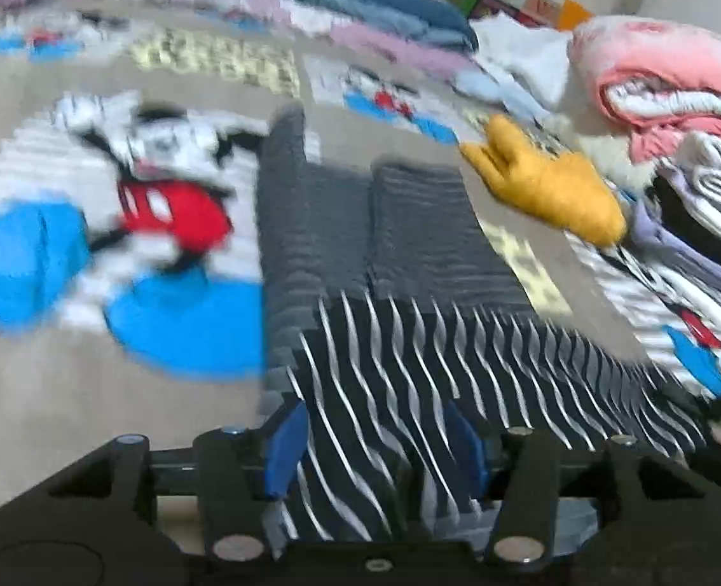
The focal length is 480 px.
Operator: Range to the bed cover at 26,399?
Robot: 16.6 centimeters
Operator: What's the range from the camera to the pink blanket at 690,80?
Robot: 77.2 centimeters
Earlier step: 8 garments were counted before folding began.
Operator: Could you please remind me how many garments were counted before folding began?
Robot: 8 garments were counted before folding began.
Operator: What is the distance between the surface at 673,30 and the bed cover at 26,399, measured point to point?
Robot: 132.8 centimeters
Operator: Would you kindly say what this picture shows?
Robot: It shows a gripper above a striped dark piece of fabric on a cartoon-printed sheet, with piles of folded textiles around it.
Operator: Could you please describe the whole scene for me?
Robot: A dark gripper with blue pads reaches over a surface covered by a cartoon-printed sheet. In front of it lies a dark grey and black striped piece of fabric, with a yellow fabric item further back. Folded and piled textiles in pink, white, purple and blue sit along the top and right.
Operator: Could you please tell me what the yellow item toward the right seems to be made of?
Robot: It seems to be made of soft fabric.
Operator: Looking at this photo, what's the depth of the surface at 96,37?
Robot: 62.1 centimeters
